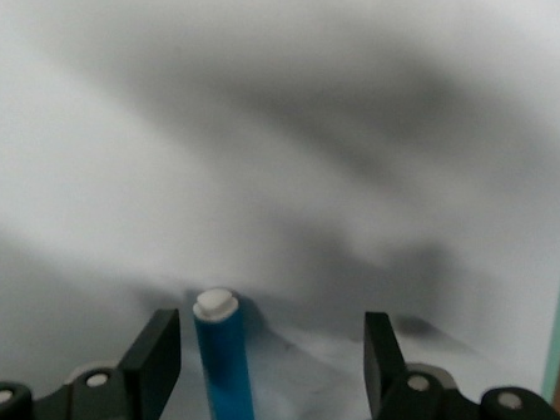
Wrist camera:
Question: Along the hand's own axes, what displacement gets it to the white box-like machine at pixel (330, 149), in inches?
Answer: I can't spot any white box-like machine.

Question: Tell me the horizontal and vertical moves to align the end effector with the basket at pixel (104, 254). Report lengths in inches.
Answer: I can't spot any basket.

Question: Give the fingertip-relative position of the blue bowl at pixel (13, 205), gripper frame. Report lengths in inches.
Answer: I'd need a view that shows the blue bowl, and this one doesn't.

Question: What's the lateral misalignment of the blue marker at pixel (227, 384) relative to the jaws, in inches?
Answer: 0.6 inches to the left.

